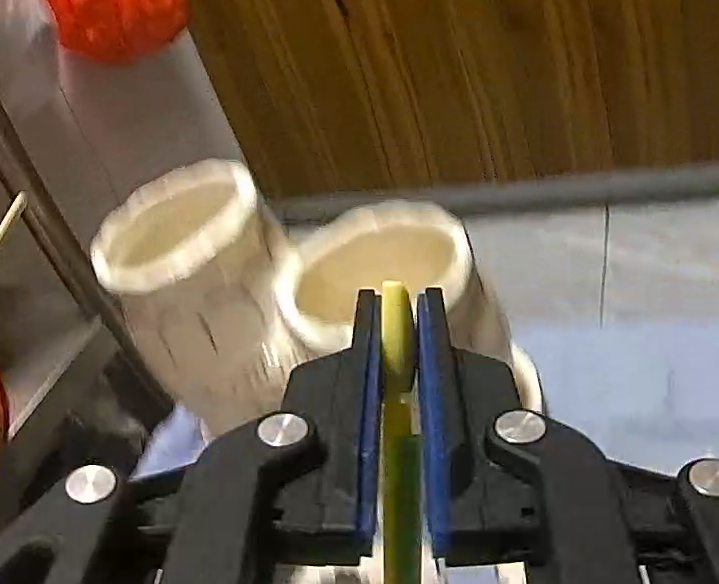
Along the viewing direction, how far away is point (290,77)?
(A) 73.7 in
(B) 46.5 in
(B)
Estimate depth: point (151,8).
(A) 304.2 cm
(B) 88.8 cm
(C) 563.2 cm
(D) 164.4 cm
(B)
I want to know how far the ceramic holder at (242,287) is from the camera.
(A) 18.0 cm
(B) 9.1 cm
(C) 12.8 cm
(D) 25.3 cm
(D)
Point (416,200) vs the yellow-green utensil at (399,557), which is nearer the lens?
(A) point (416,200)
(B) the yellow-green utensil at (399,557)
(B)
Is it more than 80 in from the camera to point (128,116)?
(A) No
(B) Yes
(A)
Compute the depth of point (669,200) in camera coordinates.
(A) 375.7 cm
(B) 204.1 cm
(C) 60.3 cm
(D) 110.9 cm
(D)
